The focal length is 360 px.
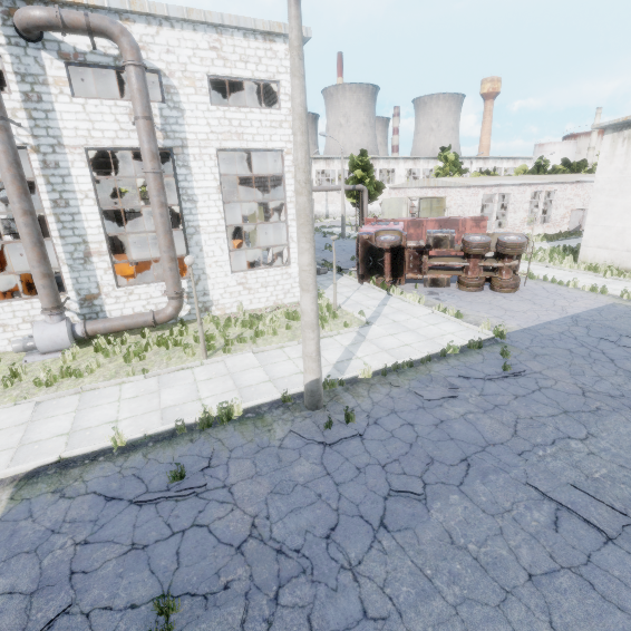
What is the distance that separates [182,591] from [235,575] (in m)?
0.74

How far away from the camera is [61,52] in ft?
38.2

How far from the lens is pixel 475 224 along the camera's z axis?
23809mm

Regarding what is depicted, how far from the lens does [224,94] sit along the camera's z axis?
76.1 feet

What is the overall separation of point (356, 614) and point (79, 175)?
14.9 m

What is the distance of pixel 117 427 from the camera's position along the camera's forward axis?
28.9 feet

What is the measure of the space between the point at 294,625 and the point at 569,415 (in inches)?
296

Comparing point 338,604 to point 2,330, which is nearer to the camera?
point 338,604

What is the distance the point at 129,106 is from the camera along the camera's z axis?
12.8 m

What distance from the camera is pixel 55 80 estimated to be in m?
11.8

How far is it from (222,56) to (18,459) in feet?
47.0

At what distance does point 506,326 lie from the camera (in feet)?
44.8

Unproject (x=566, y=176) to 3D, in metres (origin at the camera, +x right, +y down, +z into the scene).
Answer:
(28.22, -15.56, 39.13)

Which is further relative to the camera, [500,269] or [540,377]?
[500,269]

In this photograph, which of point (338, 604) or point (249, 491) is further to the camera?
point (249, 491)

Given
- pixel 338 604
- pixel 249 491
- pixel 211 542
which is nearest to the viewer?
pixel 338 604

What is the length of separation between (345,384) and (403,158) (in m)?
63.6

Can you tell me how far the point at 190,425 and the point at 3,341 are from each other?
9653 millimetres

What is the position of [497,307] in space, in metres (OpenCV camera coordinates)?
(8.16, -0.37, 15.73)

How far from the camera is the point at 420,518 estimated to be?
19.7ft

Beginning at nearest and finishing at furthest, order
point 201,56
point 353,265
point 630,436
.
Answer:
point 630,436
point 201,56
point 353,265

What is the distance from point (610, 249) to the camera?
2058 cm

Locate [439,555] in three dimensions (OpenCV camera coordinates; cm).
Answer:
(189, 364, 540)
